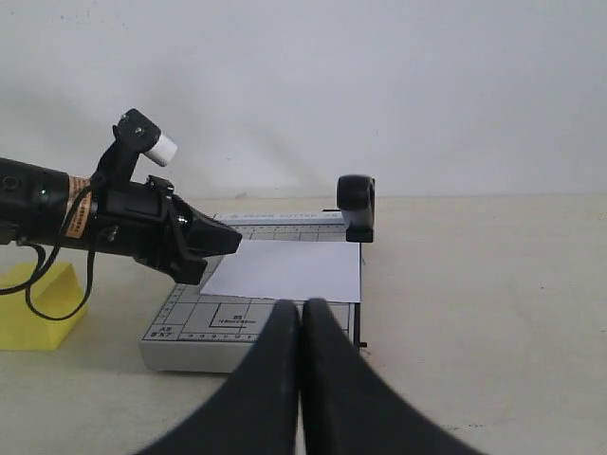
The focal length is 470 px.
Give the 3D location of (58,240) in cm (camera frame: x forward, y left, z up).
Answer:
(33.6, 17.3, -2.3)

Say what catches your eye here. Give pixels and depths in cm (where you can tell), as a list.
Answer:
- blade handle (358, 205)
- yellow cube (38, 305): 42.0 cm

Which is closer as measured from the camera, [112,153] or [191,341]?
[112,153]

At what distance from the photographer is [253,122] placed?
2.196 feet

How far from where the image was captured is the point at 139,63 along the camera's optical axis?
0.655 m

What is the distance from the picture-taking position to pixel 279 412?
0.070 m

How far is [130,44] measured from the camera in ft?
2.116

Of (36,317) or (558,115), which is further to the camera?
(558,115)

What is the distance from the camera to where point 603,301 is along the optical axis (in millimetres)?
442

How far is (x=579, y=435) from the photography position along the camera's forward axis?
0.320 metres

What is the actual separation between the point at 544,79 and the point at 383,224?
26.9 cm

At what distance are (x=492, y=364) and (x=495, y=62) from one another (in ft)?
1.251

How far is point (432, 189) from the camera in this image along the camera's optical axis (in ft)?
2.219

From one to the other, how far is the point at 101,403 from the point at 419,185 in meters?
0.484

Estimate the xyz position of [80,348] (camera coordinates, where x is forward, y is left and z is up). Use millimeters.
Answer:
(441, 207, -131)

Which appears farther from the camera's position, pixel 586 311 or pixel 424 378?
pixel 586 311

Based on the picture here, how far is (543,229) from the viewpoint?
1.866 feet

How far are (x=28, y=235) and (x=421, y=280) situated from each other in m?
0.361
